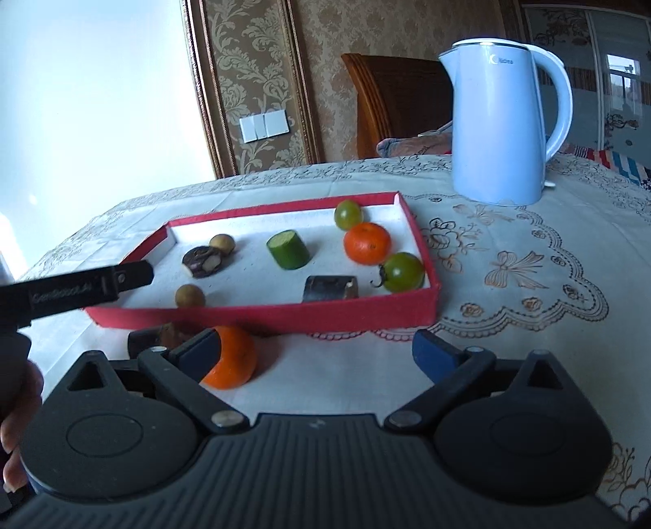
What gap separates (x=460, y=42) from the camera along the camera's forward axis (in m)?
0.305

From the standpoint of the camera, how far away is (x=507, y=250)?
262mm

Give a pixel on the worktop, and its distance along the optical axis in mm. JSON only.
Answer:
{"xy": [508, 252], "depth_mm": 257}

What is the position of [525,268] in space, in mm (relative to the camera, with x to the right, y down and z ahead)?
(192, 10, 230)

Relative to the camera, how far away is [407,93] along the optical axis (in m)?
1.235

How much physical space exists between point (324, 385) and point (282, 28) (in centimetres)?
119.1

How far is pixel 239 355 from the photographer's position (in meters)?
0.173

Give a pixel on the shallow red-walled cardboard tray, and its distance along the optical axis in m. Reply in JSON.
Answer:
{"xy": [264, 315], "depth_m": 0.205}

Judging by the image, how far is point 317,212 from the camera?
1.199 feet

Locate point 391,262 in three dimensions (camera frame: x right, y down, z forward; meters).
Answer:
(0.058, 0.004, 0.227)

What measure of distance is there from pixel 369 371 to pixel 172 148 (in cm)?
100.8

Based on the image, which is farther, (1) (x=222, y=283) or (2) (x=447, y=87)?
(2) (x=447, y=87)

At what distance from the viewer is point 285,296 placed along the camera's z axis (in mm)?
261

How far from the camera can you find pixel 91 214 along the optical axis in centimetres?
85.7

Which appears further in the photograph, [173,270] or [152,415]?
[173,270]

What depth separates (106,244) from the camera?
0.484m

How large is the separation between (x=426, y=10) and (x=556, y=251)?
1.808 meters

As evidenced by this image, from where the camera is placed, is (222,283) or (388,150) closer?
(222,283)

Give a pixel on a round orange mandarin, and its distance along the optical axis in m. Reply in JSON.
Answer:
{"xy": [367, 243], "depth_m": 0.266}

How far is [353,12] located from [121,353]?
1.517 meters

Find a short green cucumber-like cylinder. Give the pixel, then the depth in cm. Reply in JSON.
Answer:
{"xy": [287, 249], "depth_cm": 28.3}
